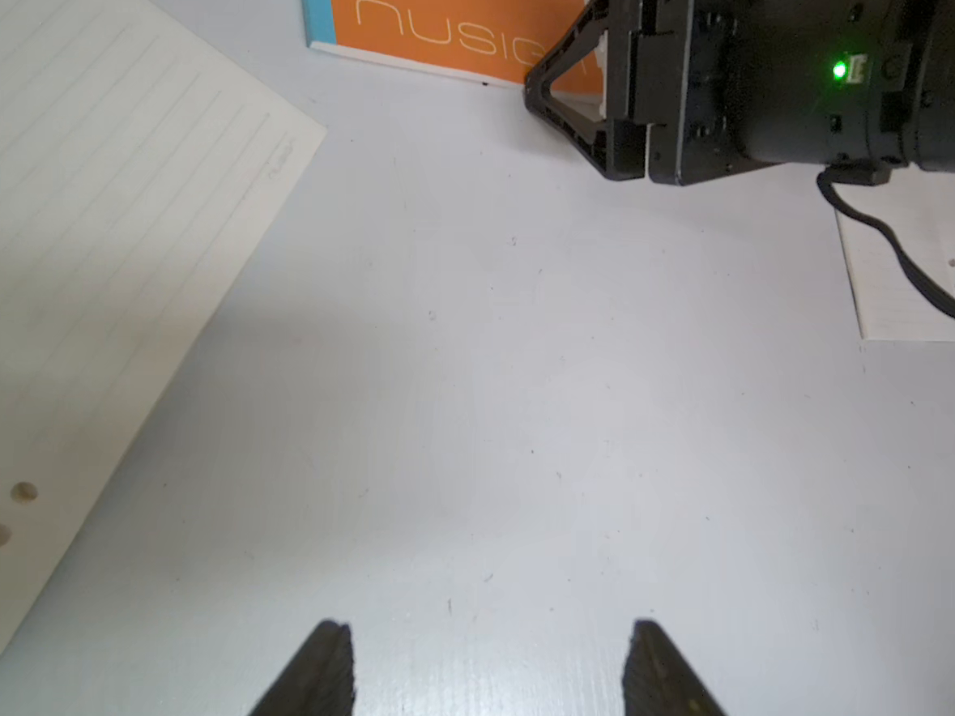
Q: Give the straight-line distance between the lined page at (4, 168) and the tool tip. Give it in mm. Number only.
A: 183
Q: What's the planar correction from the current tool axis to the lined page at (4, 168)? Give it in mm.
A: 142 left; 59 up
